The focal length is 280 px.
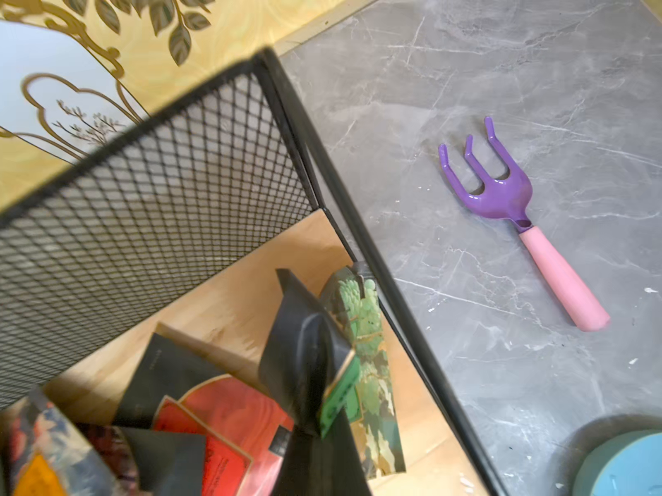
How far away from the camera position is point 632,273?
0.296 metres

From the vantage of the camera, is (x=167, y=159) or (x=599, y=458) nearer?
(x=167, y=159)

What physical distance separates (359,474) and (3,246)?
0.105 m

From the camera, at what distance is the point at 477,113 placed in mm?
330

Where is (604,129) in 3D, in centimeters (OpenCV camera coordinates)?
(29.7, -12.1, 32.2)

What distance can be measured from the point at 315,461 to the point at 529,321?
30.6 centimetres

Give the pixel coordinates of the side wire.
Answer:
(400, 301)

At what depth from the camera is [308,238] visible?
5.59 inches

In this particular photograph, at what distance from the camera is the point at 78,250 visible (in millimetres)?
85

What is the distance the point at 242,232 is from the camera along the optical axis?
0.420 feet

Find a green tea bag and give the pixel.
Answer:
(366, 344)

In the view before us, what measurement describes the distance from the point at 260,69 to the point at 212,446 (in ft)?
0.442

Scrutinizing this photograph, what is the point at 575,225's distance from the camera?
12.02 inches

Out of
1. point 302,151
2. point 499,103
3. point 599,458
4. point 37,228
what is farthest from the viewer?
point 499,103

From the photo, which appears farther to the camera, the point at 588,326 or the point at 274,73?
the point at 588,326

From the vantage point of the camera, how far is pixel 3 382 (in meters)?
0.117

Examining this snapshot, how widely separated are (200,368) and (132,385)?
37 millimetres

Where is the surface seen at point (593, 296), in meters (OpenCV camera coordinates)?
(0.249, 0.043, 0.280)

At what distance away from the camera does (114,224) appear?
3.36 inches
